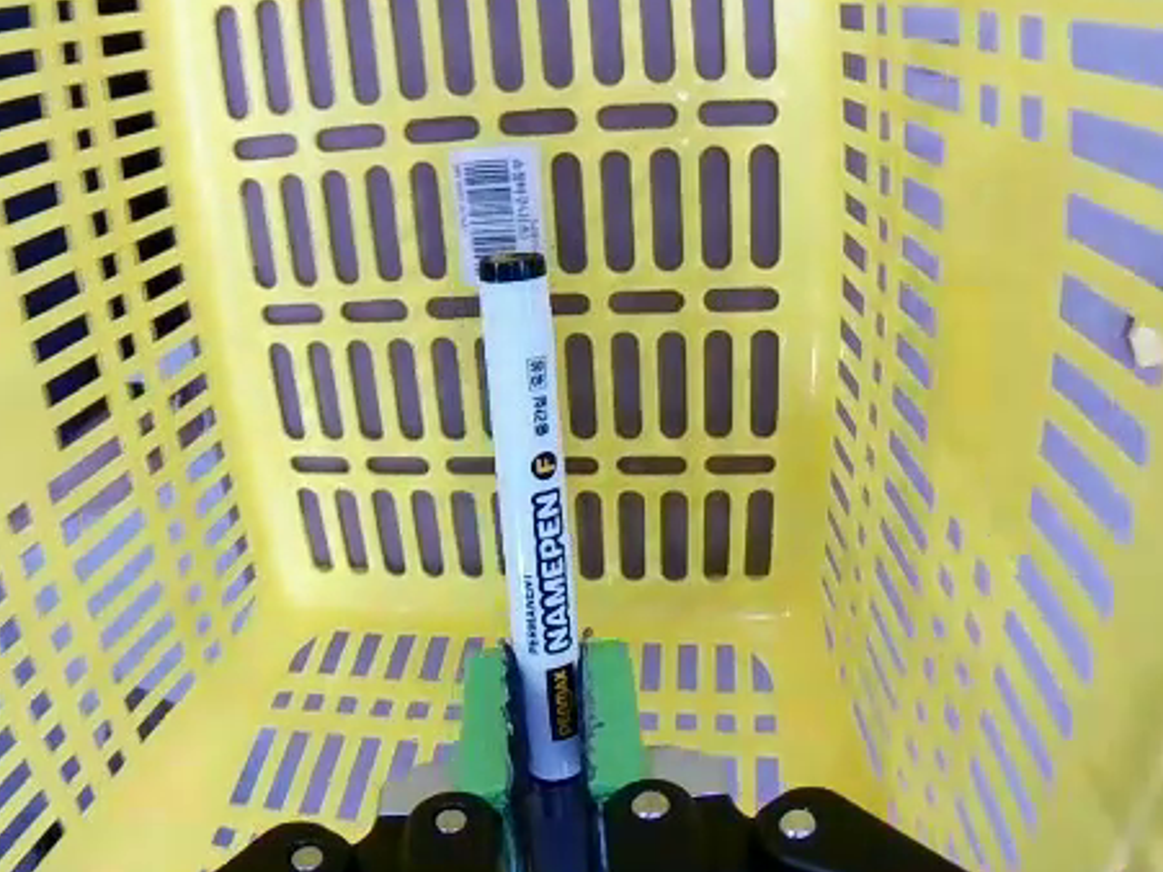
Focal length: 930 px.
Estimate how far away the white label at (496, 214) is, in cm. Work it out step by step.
True span: about 2.4 cm
Opposite edges: (460, 219), (539, 210)
Apparent span = sqrt((539 - 460)^2 + (219 - 210)^2) = 80 px
Distance = focal length * true span / apparent span = 930 * 2.4 / 80 = 27.9 cm
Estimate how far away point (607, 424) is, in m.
0.294
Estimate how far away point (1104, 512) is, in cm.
11.7
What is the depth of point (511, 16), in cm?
24.6
